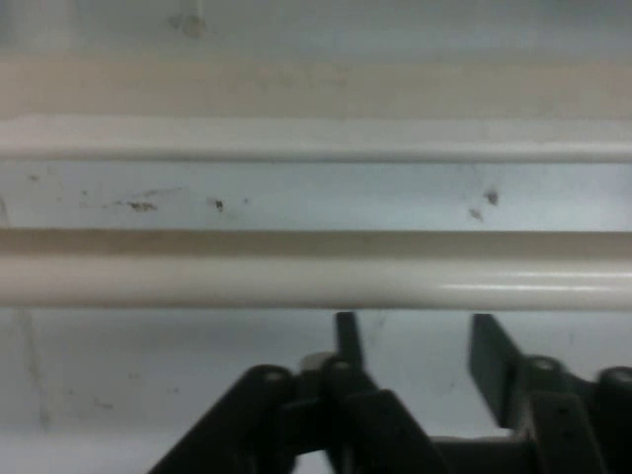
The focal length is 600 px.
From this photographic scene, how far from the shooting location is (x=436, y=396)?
0.271 m

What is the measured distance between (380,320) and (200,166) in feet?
0.382

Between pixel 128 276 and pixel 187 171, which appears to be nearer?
pixel 128 276

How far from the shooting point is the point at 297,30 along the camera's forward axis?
31.4 cm

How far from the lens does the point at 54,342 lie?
0.914 ft

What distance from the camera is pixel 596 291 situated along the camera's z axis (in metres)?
0.165

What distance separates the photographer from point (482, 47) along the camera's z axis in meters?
0.311

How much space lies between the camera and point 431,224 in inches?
11.38

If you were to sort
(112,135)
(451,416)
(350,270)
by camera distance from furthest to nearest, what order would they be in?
(451,416)
(350,270)
(112,135)

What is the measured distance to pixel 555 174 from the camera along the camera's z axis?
29.5 centimetres

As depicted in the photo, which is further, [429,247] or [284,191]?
[284,191]

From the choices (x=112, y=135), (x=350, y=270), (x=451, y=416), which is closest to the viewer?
(x=112, y=135)

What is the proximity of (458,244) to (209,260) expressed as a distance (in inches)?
2.75

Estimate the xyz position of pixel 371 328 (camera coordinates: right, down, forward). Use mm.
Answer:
(26, 43, 278)

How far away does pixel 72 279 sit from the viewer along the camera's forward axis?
0.530 ft

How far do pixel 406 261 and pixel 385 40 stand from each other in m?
0.184

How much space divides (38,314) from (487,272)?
214 millimetres

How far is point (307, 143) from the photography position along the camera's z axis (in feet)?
0.469

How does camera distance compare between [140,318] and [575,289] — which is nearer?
[575,289]

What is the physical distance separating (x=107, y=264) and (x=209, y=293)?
0.029m

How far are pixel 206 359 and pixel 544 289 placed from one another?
16.4 cm

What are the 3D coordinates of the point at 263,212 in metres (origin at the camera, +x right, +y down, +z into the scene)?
(-0.026, -0.012, 0.292)

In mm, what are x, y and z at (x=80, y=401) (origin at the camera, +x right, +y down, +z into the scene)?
(-107, 75, 273)
